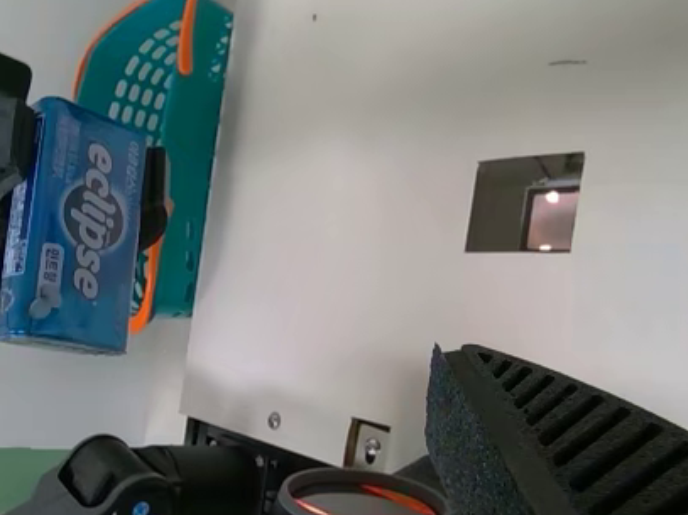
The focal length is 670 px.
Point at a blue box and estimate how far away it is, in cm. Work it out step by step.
Pixel: (75, 210)
Edge pixels: (59, 347), (85, 111)
Size in the image = sqrt((85 - 59)^2 + (347 - 111)^2) = 237 px
Actual size: about 7.7 cm
Depth = focal length * actual size / size in the image = 670 * 7.7 / 237 = 21.8 cm
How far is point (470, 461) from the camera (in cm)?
9.5
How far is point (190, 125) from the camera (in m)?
0.661
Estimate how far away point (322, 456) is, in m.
0.526
